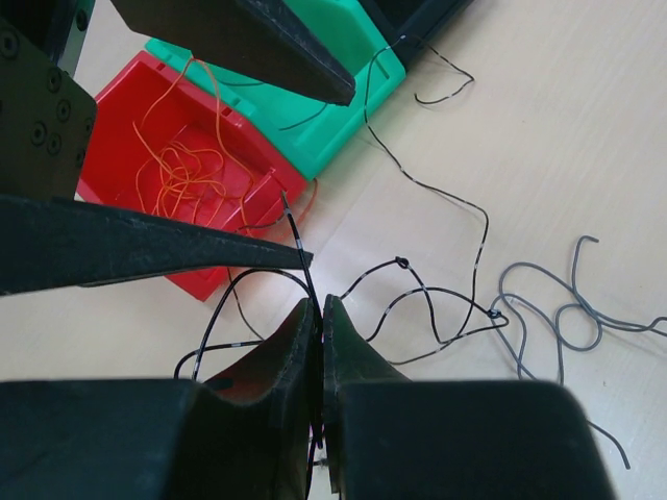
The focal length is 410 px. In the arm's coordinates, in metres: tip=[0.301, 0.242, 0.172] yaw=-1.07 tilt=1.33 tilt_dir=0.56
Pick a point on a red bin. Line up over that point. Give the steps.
Red bin: pixel (245, 141)
Spot straight below the gripper: (384, 371)
Gap right in the picture ≈ -0.081 m
Gap up in the picture ≈ 0.155 m
Picture right, in the arm's axes = (cos(yaw), sin(yaw)) = (cos(-1.07), sin(-1.07)) = (0.480, -0.877)
Picture up, in the arm's axes = (-sin(yaw), cos(yaw)) = (0.877, 0.480)
Move = gap right × picture right + gap up × picture up = -0.081 × (0.480, -0.877) + 0.155 × (0.877, 0.480) = (0.097, 0.145) m
Goal = tip + move = (0.301, 0.242) + (0.097, 0.145) = (0.398, 0.387) m
Length of the move = √(0.097² + 0.145²) = 0.174 m
Already lined up (within 0.02 m)? 0.174 ≥ 0.02, so no
